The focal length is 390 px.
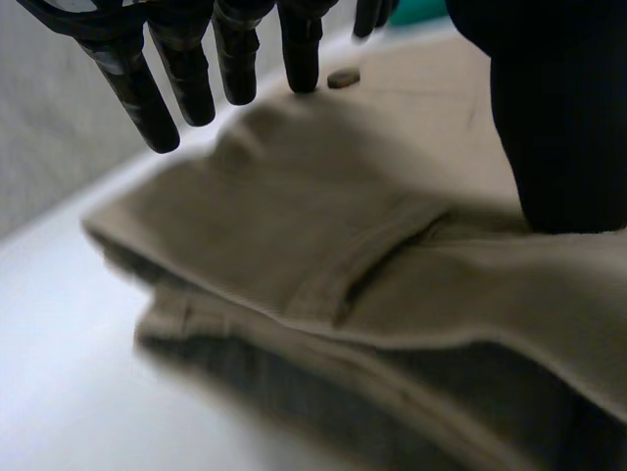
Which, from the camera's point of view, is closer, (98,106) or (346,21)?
(98,106)

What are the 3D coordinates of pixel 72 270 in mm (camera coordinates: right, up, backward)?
(-203, -26, -319)

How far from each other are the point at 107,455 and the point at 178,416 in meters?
0.032

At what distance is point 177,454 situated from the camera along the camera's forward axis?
15.6 cm

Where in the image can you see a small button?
(343, 78)

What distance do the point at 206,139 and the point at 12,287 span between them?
0.905 ft

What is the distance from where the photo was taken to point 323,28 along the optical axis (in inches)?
30.66

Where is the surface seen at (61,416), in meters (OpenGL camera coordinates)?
(-0.124, -0.087, -0.187)

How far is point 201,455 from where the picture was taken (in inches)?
6.04

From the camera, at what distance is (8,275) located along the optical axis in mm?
379

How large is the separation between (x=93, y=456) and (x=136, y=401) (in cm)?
2.6

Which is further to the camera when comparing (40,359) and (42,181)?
(42,181)

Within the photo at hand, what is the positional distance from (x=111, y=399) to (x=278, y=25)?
2.331 feet

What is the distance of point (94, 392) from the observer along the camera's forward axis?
0.193 m

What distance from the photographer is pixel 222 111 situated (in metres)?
0.622

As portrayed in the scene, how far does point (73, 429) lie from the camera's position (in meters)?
0.179

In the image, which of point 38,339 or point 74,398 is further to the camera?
point 38,339

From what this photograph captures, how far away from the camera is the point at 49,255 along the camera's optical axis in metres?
0.376
